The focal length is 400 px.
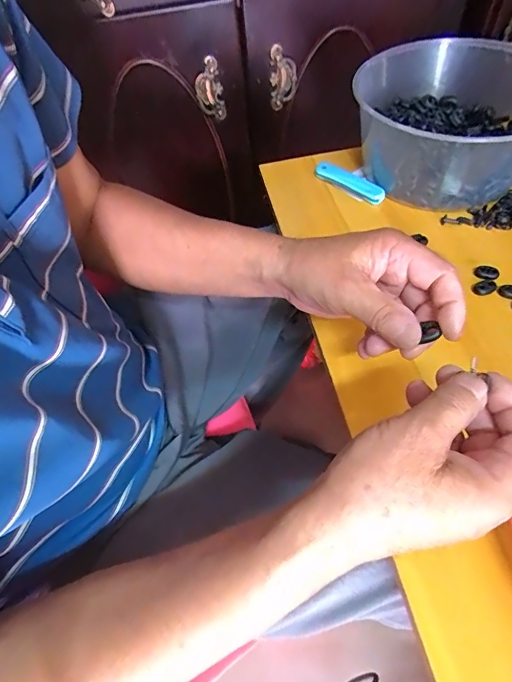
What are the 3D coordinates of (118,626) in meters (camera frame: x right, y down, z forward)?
(-0.069, 0.143, 0.201)

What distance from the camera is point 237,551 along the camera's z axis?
0.661ft

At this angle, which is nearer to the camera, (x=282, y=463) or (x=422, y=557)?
(x=422, y=557)

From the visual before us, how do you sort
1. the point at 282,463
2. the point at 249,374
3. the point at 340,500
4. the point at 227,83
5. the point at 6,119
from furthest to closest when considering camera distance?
the point at 227,83 > the point at 249,374 > the point at 282,463 > the point at 6,119 > the point at 340,500

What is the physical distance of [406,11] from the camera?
0.688 metres

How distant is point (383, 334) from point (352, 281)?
4.2 cm

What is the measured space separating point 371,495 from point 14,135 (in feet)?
0.893

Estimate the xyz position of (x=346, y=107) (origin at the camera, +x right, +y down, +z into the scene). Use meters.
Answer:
(0.152, -0.392, 0.676)

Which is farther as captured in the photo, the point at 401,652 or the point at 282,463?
the point at 401,652

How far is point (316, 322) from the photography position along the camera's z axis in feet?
1.280

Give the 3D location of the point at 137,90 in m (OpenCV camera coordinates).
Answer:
(-0.182, -0.384, 0.618)

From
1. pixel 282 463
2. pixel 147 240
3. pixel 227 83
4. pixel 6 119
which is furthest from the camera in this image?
pixel 227 83

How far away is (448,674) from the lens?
241mm

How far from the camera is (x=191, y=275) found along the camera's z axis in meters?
0.360

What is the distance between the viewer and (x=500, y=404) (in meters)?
0.226

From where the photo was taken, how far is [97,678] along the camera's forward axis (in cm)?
18.8

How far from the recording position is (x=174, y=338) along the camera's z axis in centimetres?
47.3

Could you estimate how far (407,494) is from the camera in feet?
0.603

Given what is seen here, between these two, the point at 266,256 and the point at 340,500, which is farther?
the point at 266,256

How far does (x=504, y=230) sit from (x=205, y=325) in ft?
1.157

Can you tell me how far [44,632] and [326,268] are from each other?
0.882ft

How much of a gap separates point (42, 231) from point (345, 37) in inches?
24.23

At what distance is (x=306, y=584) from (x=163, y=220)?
304 millimetres
